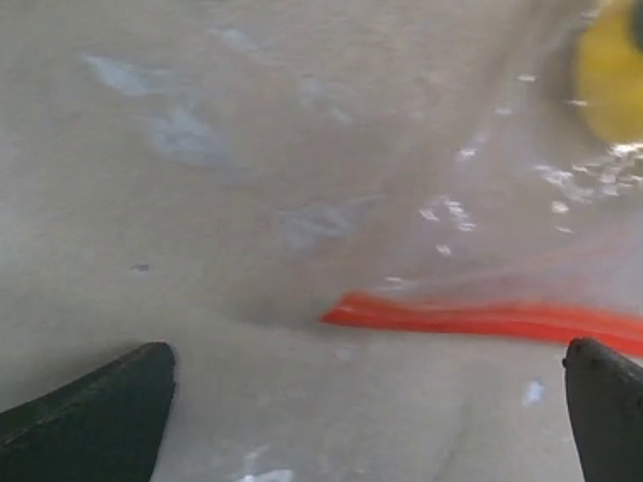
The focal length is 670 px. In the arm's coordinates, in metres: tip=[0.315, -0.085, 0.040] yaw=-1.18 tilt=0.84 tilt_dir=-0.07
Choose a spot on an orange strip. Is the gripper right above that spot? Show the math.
Orange strip: at (529, 322)
Where the gripper would land: (329, 333)
Error right in the image ≈ 0.060 m
Error up in the image ≈ -0.002 m
Image right, in the arm's axes = (cos(yaw), sin(yaw)) = (cos(-1.18), sin(-1.18)) = (0.381, -0.925)
Image up, in the arm's axes = (-sin(yaw), cos(yaw)) = (0.925, 0.381)
Move = error right × image right + error up × image up = 0.060 × (0.381, -0.925) + (-0.002) × (0.925, 0.381) = (0.021, -0.056) m
Target = tip + move = (0.315, -0.085) + (0.021, -0.056) = (0.336, -0.141) m
Length of the move = √(0.021² + (-0.056)²) = 0.060 m
Lined up (within 0.02 m)? 0.060 ≥ 0.02, so no
